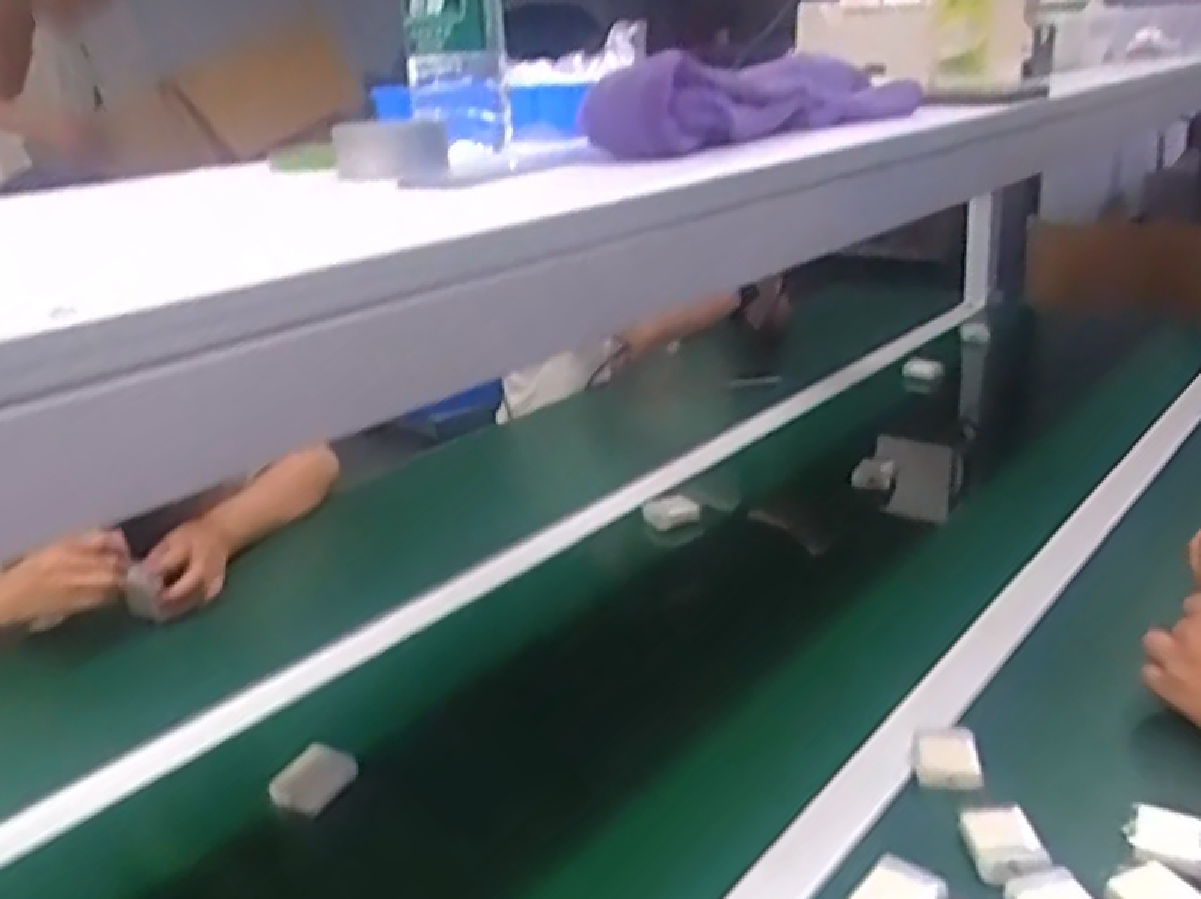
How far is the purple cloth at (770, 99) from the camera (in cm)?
69.6
